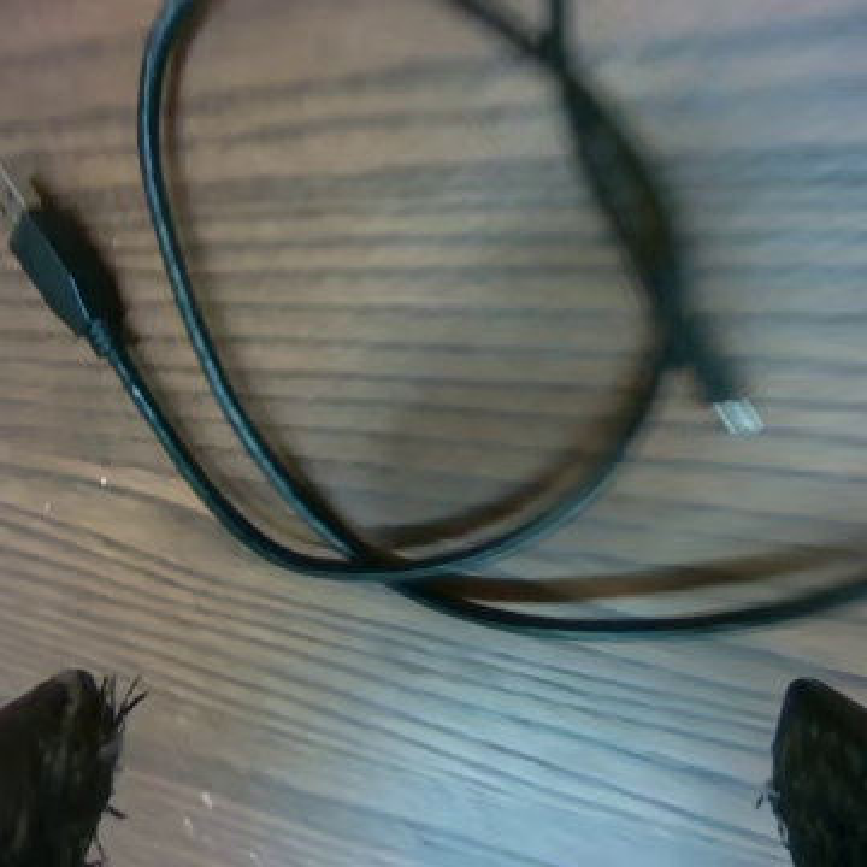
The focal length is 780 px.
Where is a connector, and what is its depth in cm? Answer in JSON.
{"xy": [68, 273], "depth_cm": 18.0}
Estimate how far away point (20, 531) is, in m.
0.206
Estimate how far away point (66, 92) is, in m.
0.182
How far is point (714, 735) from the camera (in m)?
0.169
